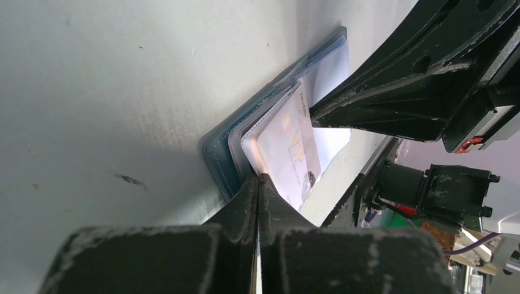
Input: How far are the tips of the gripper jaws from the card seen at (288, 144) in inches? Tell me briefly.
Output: 1.2 inches.
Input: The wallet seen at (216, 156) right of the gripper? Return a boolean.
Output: False
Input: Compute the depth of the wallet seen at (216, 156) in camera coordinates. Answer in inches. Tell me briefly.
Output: Close to 4.8 inches.
